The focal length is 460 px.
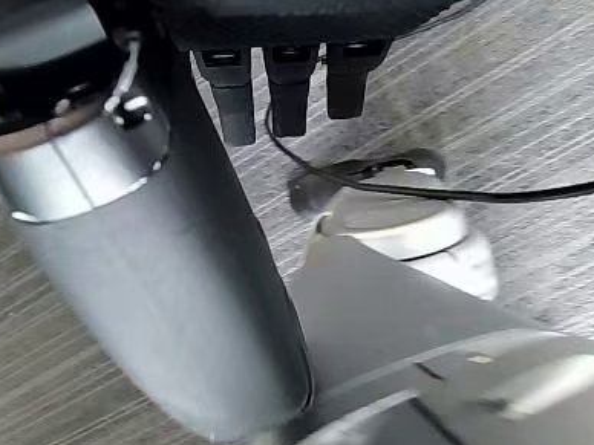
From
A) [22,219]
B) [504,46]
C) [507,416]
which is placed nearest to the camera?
[22,219]

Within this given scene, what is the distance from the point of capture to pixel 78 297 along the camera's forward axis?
0.243ft

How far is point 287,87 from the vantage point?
0.14 m

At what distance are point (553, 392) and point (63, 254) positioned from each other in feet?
0.44

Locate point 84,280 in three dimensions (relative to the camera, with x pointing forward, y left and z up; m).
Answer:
(0.072, 0.034, -0.009)

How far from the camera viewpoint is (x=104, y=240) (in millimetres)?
67

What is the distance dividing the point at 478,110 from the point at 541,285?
0.23 metres

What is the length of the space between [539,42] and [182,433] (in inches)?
28.77

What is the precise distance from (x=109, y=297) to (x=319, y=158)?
22.85 inches

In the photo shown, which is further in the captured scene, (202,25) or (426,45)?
(426,45)

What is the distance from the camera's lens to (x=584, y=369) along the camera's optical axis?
0.480ft

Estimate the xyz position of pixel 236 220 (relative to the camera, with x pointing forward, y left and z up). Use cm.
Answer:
(8.2, 1.1, 0.0)

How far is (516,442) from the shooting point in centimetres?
12.6

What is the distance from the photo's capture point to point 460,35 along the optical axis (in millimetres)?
601

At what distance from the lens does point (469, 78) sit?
60.6 cm

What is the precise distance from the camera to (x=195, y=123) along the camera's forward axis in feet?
0.23

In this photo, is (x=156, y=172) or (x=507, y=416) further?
(x=507, y=416)

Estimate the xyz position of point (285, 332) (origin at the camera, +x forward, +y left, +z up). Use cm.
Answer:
(10.2, 0.3, -2.3)

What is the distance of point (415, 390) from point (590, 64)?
1.942 feet

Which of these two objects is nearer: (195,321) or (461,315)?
(195,321)

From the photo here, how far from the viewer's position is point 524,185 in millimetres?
615

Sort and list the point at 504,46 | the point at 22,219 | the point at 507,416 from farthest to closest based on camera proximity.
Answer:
the point at 504,46, the point at 507,416, the point at 22,219

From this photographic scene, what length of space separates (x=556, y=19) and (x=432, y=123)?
18.5 cm
